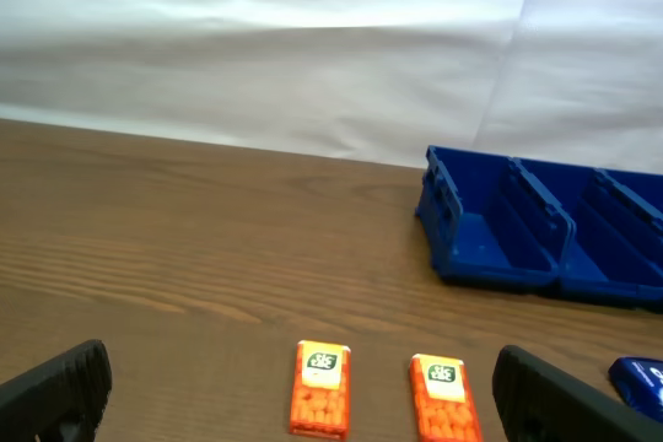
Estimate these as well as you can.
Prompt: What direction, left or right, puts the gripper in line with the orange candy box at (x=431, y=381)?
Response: right

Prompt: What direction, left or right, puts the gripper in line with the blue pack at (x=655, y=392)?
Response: right

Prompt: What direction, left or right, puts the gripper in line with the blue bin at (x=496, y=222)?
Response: right

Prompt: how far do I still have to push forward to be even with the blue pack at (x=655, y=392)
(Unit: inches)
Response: 5.3

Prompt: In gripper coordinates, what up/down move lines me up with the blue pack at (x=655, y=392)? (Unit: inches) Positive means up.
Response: -5.9

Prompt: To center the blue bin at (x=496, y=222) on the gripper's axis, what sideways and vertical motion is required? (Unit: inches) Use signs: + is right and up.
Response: [8.3, -5.1]

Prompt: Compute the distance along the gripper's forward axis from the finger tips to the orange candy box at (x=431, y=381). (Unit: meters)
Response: 0.130

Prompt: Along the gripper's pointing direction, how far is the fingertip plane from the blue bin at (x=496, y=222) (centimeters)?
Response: 35.0

